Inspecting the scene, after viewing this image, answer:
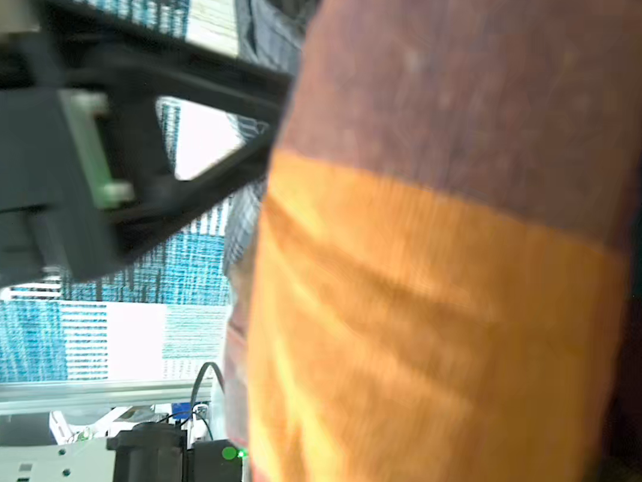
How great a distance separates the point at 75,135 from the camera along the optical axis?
0.109m

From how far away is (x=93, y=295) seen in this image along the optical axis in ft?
2.224

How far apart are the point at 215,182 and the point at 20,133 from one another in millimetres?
46

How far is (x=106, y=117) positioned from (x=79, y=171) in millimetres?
17

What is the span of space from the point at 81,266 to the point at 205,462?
0.409 meters

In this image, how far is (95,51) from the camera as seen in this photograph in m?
0.114

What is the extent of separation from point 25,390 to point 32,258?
0.779 meters

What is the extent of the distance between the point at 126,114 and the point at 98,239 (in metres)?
0.034

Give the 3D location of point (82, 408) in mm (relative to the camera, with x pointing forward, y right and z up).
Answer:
(750, -417, -281)

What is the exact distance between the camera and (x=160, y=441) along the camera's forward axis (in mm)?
437

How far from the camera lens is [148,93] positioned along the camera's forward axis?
125 millimetres

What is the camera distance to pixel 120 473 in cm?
39.4

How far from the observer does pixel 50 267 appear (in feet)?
0.385

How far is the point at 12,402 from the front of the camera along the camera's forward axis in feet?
2.327

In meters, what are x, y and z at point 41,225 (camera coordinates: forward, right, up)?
(0.115, -0.072, 0.003)

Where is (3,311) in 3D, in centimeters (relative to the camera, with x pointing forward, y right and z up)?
(65.3, -46.6, -10.2)

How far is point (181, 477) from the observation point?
0.425 m

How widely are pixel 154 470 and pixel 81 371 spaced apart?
1.378 ft
